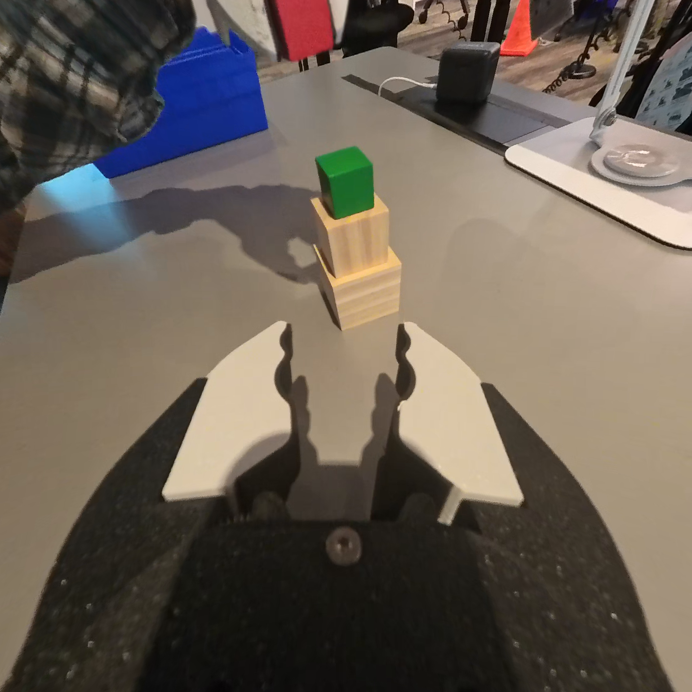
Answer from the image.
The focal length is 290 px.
[request] Depth of pixel <375, 124> from the viewer? (in cm) Roughly is fine. Just the number.
[reply] 45
[request] Depth of pixel <333, 241> from the viewer? (in cm) Roughly is fine. Just the number.
[reply] 17
[request] Depth of pixel <525, 263> from the viewer? (in cm) Roughly is fine. Just the number.
[reply] 25
[request] Depth of pixel <385, 570> from the viewer? (in cm) Roughly is fine. Just the number.
[reply] 5
[request] Depth of pixel <141, 90> from the viewer? (in cm) Roughly is fine. Just the number.
[reply] 23
